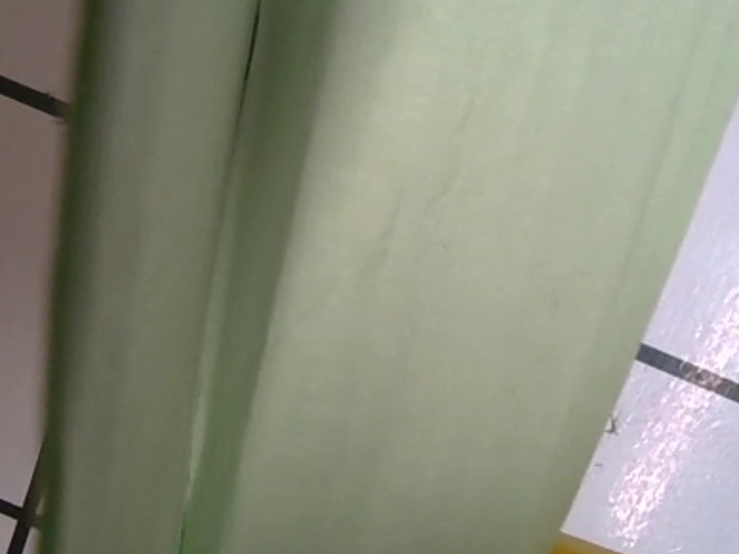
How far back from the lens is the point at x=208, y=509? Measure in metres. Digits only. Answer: 0.063
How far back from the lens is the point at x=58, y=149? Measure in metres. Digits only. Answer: 0.165
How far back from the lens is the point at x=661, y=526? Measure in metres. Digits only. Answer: 0.177
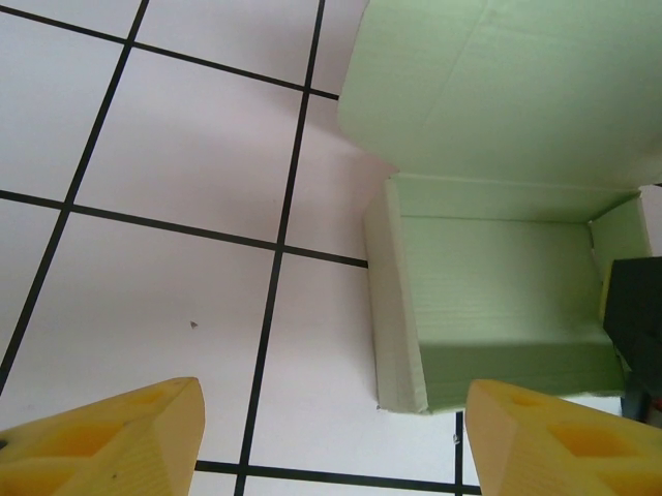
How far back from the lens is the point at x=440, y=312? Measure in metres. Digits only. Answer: 0.214
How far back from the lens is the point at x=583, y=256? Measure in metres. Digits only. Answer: 0.246
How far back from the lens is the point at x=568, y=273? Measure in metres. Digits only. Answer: 0.240
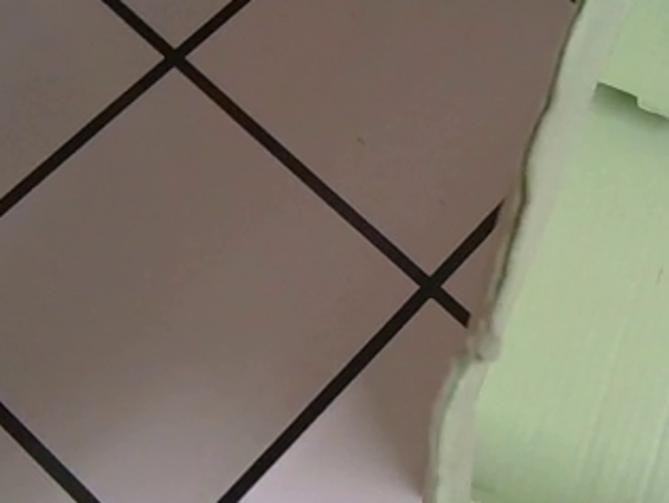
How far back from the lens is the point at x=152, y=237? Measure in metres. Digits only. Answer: 0.236
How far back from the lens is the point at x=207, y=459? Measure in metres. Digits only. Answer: 0.219
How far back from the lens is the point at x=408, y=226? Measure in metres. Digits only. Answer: 0.236
